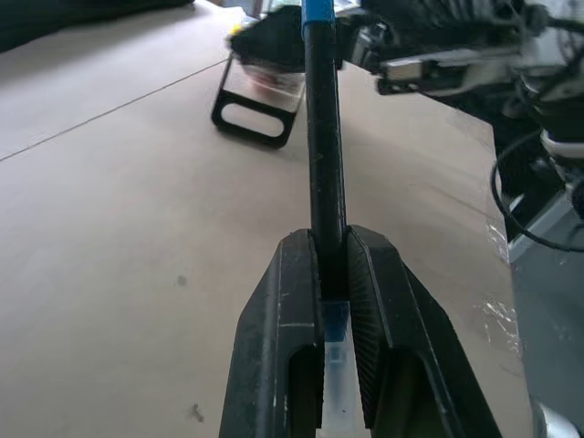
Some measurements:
**Which of the spot at (82, 67) and the spot at (57, 300) is at the greater distance from the camera?**
spot at (82, 67)

**Give the depth of the spot at (286, 166) relative to the camera. (Unit: centimetres)**
33.2

**Give the range difference of the spot at (120, 219) relative to the spot at (194, 331). (Unit: centimetres)**
4.2

**Where along the depth axis is the spot at (229, 86), counting from the camera in centimetres?**
33.6

**What's the depth of the spot at (70, 335) in this frame in centimetres?**
17.3

